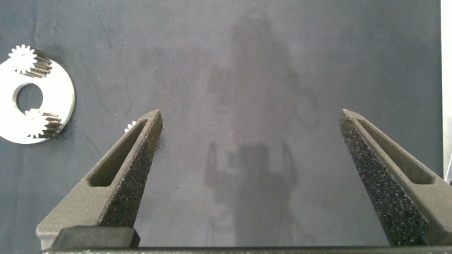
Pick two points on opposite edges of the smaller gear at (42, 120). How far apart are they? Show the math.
Actual size ≈ 3.7 cm
Edge pixels: (41, 137), (43, 111)
Size in pixels = √((43 − 41)² + (137 − 111)²) = 26 px
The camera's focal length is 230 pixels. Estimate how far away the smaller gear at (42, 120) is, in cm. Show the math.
Depth = focal length × actual size ÷ size in pixels = 230 × 3.7 ÷ 26 = 32.7 cm
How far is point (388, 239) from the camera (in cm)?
8.4
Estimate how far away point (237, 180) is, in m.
0.335
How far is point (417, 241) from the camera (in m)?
0.070
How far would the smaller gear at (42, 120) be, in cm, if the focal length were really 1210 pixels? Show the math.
Depth = focal length × actual size ÷ size in pixels = 1210 × 3.7 ÷ 26 = 172.2 cm
